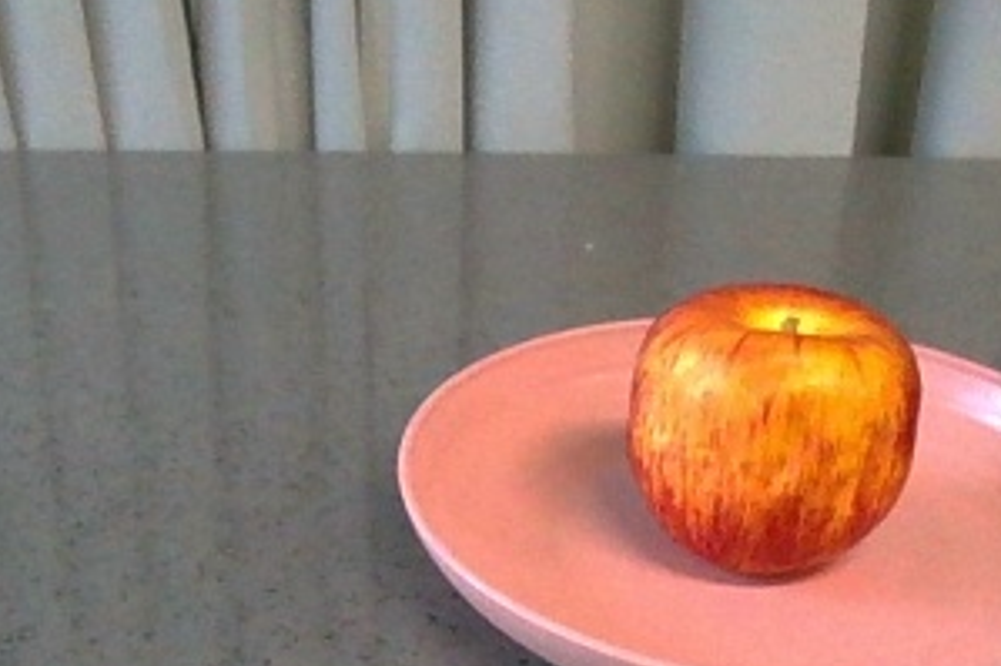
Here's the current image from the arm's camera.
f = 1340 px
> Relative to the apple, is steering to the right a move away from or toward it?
Toward
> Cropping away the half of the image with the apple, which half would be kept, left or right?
Left
